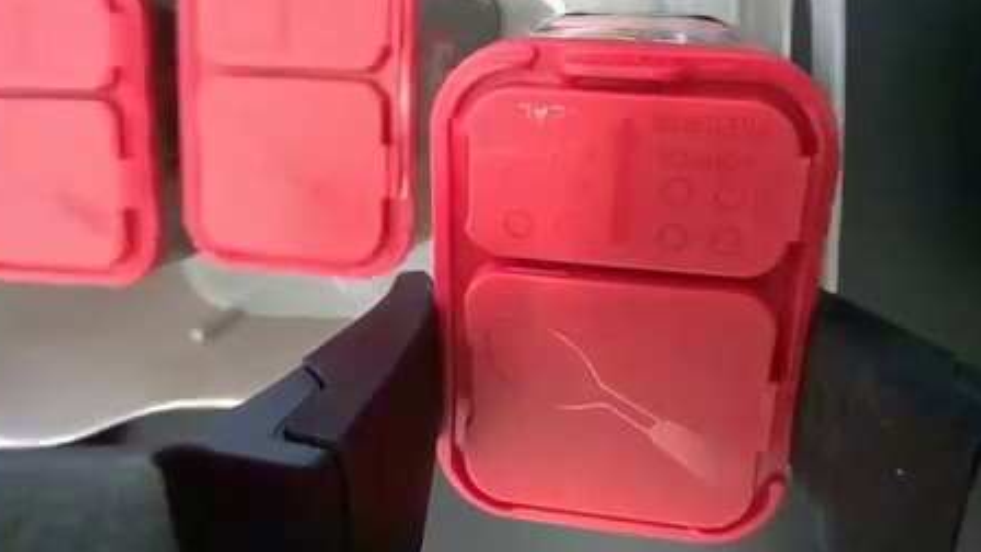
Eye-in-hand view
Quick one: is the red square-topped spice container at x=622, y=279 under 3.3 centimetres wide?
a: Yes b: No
b
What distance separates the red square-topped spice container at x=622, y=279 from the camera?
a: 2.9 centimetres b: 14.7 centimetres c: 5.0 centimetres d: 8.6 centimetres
d
